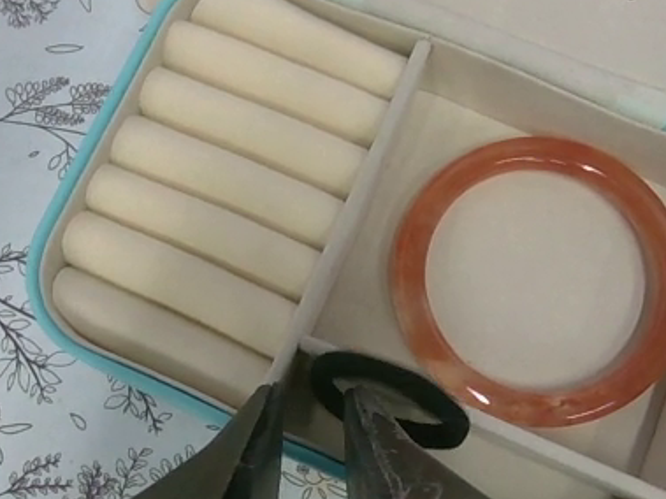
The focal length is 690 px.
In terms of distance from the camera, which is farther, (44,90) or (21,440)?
(44,90)

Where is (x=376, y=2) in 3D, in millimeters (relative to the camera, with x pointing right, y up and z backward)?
(11, 61, -177)

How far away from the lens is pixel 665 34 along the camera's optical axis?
17.5cm

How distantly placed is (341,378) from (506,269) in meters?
0.058

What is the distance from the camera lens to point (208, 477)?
0.302ft

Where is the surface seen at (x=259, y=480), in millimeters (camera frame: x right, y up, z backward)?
(-10, -33, -94)

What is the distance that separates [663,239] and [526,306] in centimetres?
3.9

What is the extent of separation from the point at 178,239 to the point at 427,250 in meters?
0.062

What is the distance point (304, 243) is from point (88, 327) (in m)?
0.053

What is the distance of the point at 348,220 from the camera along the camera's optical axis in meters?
0.161

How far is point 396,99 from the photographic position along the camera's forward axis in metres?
0.171

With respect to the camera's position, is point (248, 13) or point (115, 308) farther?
point (248, 13)

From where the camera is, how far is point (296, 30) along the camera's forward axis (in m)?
0.177

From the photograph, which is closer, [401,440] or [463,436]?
[401,440]

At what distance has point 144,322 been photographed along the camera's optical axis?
153 millimetres

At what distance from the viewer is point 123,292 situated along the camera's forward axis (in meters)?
0.157

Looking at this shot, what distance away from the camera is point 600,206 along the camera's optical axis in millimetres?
184

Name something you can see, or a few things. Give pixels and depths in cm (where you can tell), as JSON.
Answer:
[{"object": "small black ring", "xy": [426, 417]}, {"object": "glossy reddish-brown bangle", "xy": [540, 159]}, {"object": "open teal case", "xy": [51, 232], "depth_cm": 15.8}]
